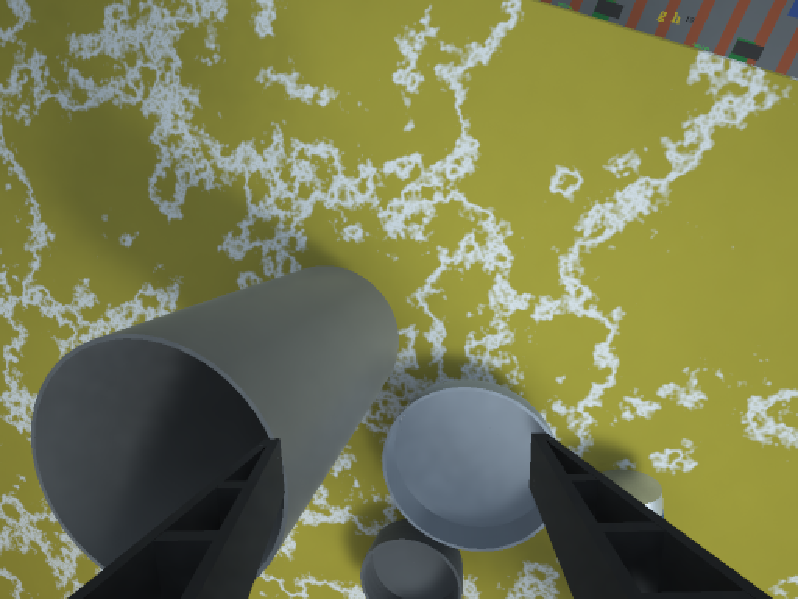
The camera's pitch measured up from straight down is 17°.
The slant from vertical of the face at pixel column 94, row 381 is 0°.
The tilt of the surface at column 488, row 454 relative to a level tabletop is 0°.
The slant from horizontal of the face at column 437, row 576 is 0°.
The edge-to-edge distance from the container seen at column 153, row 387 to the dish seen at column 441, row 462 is 0.022 m.
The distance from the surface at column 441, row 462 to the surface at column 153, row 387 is 0.220 m.
